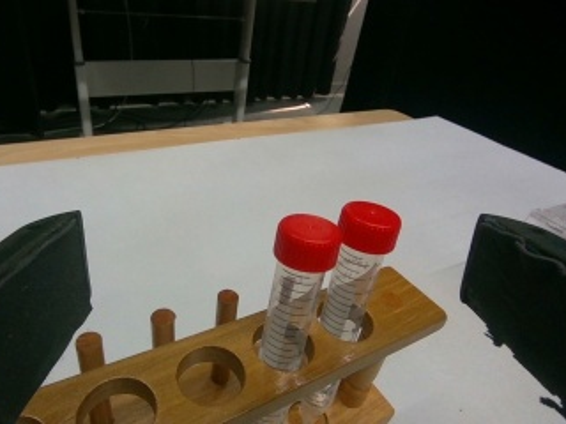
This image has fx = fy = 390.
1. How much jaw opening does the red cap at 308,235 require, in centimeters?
2 cm
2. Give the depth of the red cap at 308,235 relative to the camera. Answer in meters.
0.12 m
